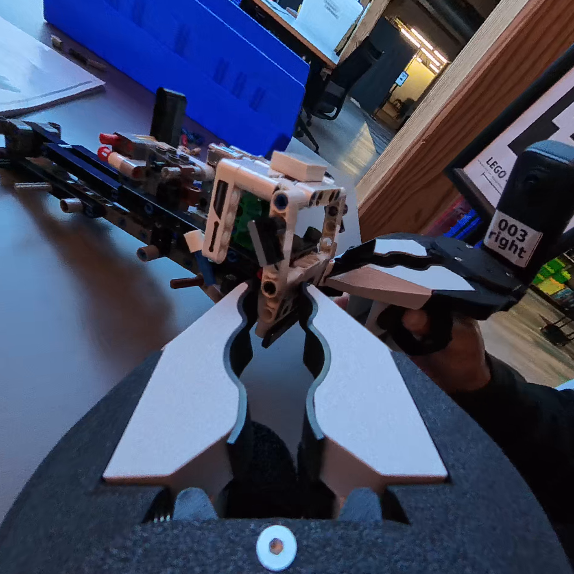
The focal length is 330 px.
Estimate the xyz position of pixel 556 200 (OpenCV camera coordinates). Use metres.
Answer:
(0.169, -0.052, 0.217)

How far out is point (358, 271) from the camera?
19.5 cm

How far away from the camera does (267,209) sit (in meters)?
0.13

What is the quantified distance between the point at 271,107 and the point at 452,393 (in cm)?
35.8

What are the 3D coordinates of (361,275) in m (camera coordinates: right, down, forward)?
(0.043, -0.005, 0.195)

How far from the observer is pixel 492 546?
0.05 metres

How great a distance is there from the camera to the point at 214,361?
0.293ft

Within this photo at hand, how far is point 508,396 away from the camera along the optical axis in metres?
0.29

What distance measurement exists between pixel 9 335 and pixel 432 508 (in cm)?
17.4

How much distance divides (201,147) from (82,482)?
1.254 ft

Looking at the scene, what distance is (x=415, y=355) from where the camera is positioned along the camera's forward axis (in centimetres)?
24.6

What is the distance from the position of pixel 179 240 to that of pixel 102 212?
0.05 metres

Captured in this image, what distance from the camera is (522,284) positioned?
23.9 cm

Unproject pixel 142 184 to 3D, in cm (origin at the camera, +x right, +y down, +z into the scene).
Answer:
(-7.4, -5.1, 17.3)

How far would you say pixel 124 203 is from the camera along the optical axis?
0.18 m

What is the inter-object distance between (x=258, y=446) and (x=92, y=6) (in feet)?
1.49

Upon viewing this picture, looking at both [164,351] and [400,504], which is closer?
[400,504]

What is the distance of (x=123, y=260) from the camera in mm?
208

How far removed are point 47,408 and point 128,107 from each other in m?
0.32
